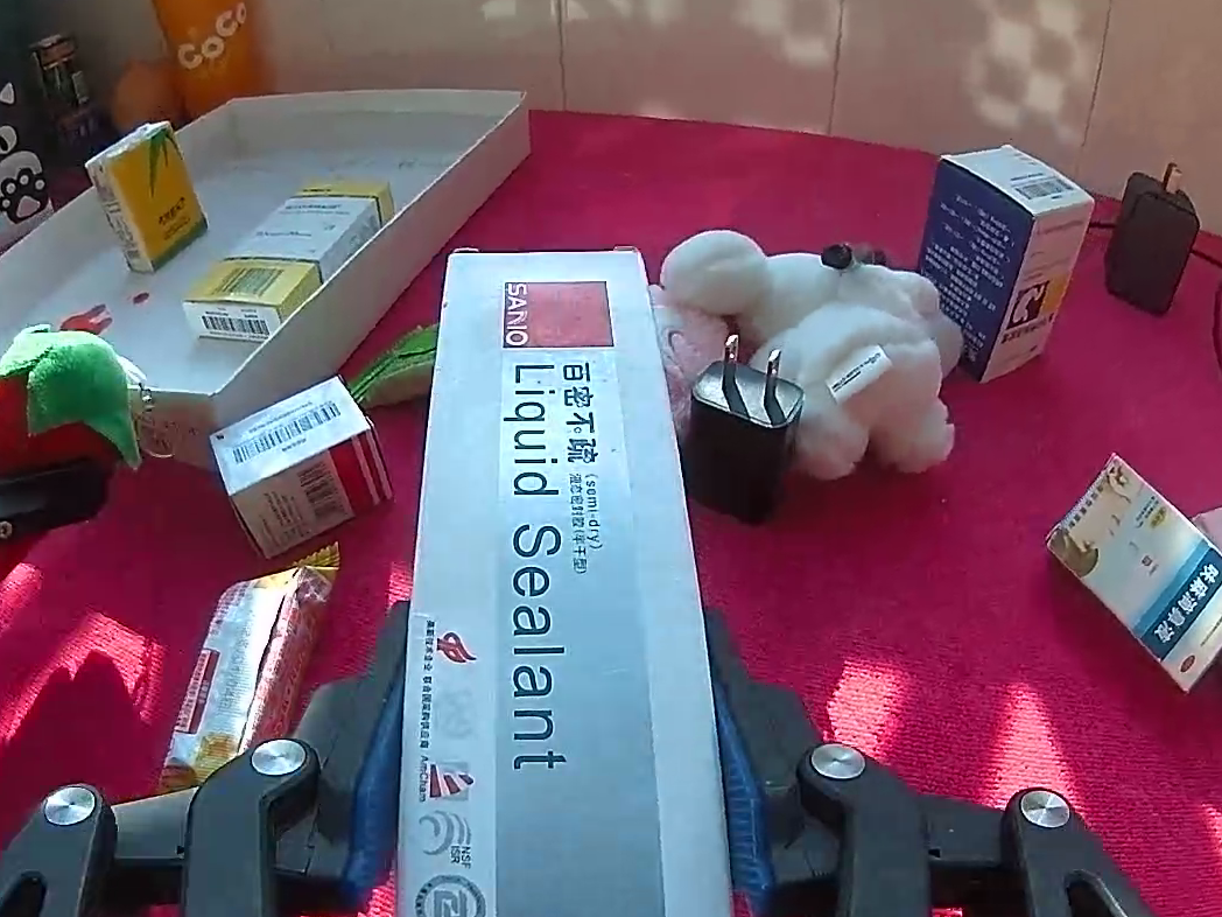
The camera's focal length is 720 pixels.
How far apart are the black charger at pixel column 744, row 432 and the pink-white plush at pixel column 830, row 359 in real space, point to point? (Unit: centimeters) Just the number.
3.7
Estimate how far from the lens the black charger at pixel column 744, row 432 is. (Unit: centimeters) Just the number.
19.4
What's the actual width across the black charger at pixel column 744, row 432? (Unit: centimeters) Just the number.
3.0
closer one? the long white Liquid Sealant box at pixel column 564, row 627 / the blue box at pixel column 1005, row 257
long white Liquid Sealant box
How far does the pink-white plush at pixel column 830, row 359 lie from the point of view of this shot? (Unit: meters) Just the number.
0.200
